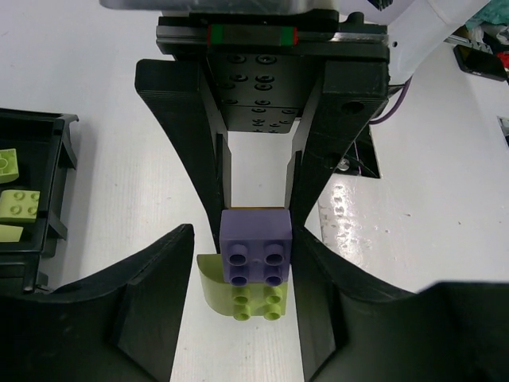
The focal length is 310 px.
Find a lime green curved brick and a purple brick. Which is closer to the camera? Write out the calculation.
Lime green curved brick: pixel (18, 204), depth ~ 33.0 cm
Purple brick: pixel (255, 236), depth ~ 13.3 cm
Depths: 13.3 < 33.0
Closer: purple brick
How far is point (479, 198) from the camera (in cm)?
59.7
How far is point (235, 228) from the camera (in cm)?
13.6
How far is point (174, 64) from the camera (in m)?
0.100
